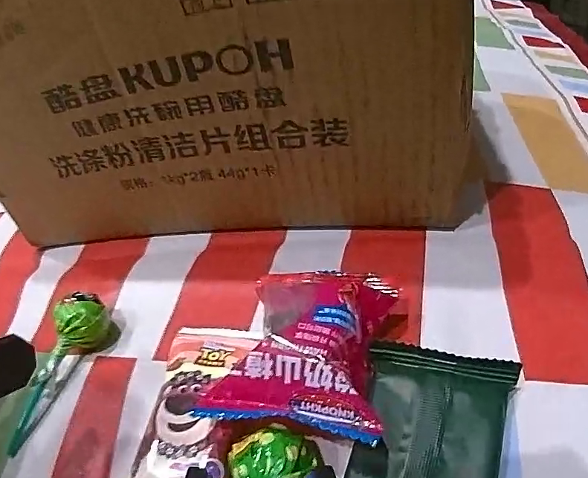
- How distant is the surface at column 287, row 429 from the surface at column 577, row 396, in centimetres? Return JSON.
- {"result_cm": 10.7}
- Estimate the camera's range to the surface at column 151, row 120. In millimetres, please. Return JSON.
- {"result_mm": 177}
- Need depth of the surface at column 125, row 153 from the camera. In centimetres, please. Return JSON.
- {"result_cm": 19.0}
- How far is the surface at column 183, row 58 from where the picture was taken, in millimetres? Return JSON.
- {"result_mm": 156}
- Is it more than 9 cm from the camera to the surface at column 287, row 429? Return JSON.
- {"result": true}
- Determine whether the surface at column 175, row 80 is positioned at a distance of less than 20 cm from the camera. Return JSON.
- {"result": true}
